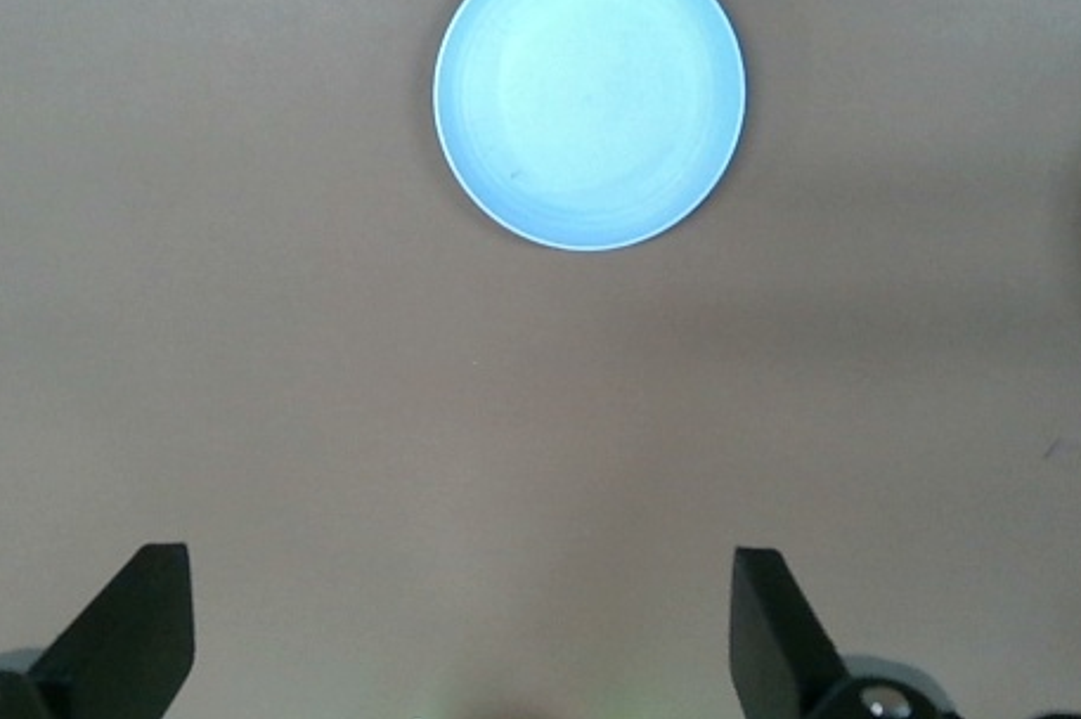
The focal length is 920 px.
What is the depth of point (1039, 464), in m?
0.65
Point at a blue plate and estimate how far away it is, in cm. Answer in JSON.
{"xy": [587, 91], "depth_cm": 60.6}
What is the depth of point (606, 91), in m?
0.60
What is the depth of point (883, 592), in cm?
67.9
